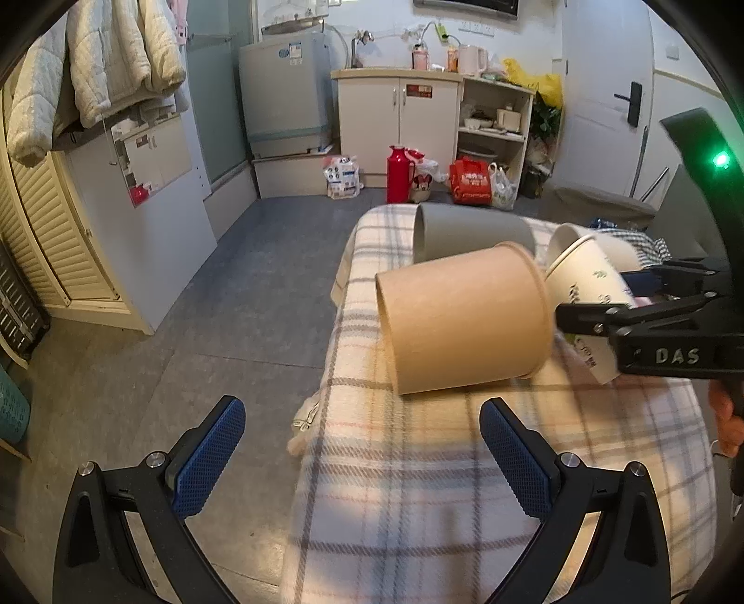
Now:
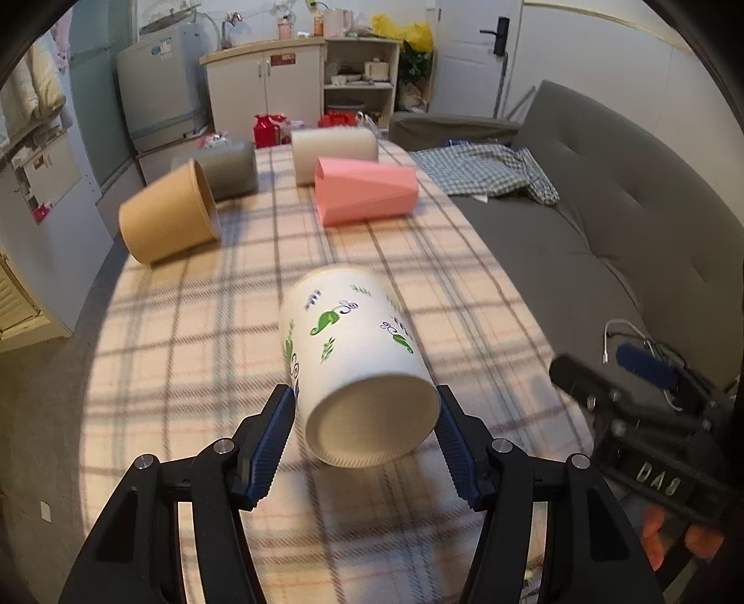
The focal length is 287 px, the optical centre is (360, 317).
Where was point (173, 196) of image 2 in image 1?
[513, 319]
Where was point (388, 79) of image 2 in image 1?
[520, 131]
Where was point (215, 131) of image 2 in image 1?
[341, 153]
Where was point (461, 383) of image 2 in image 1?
out of view
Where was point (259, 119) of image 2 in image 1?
[394, 150]
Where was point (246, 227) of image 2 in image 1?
hidden
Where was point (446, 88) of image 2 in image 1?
[575, 151]
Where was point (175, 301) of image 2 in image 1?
[470, 480]
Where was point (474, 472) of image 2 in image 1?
on the gripper
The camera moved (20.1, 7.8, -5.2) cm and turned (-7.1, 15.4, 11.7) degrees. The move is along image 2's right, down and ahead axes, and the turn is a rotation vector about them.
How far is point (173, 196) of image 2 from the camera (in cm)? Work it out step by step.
Same point in image 1: (513, 319)
Lens distortion: too large to triangulate
Depth ≈ 19.5 cm
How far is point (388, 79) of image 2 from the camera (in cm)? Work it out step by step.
Same point in image 1: (520, 131)
Lens distortion: too large to triangulate
Depth ≈ 146.0 cm
